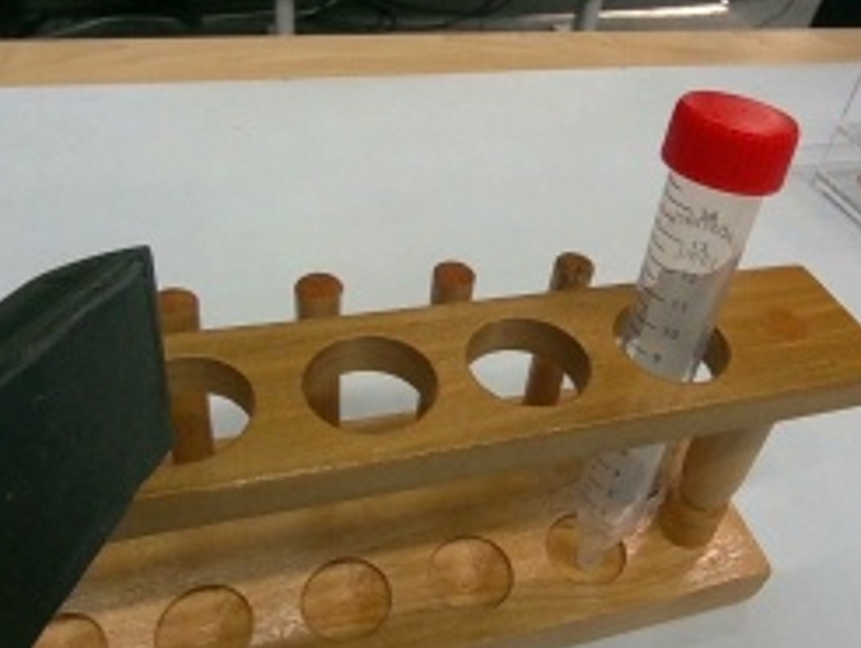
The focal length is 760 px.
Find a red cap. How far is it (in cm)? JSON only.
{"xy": [729, 134], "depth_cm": 12.1}
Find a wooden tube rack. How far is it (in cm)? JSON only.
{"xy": [344, 544], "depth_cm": 18.2}
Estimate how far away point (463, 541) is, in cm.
18.8
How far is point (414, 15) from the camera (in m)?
2.03
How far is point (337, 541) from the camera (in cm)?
18.3
